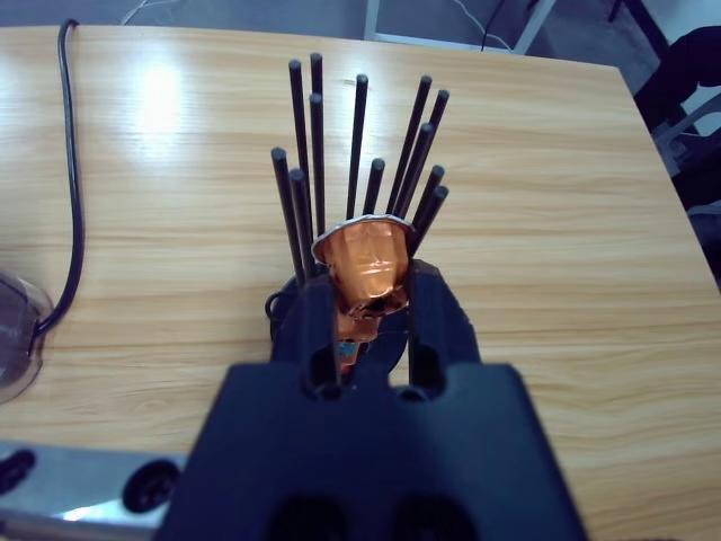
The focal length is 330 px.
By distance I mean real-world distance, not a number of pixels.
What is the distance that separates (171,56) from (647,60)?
2197 millimetres

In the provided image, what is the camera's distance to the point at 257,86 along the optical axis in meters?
0.356

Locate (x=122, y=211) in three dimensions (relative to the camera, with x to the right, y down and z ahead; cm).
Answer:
(-21.4, -6.5, 28.8)

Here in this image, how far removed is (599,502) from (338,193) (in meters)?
0.334

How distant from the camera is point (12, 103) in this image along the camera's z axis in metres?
0.313

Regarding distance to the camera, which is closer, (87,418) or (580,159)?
(87,418)

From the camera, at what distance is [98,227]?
0.280 metres

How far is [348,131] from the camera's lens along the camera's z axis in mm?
348

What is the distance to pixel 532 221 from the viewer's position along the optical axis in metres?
0.338

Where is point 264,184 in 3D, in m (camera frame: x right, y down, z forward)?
(-0.099, -0.096, 0.315)

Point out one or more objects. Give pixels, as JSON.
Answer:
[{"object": "capsule rack", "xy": [339, 320]}, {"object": "orange capsule", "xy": [363, 264]}]

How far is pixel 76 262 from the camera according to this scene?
0.261 meters

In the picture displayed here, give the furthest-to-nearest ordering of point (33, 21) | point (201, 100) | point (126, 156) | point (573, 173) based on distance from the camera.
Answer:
point (33, 21) → point (573, 173) → point (201, 100) → point (126, 156)

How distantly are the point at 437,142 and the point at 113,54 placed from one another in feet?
1.181

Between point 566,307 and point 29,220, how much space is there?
0.474 metres

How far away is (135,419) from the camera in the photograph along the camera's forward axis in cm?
23.4

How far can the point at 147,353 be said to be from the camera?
0.250m

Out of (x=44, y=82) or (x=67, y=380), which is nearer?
(x=67, y=380)
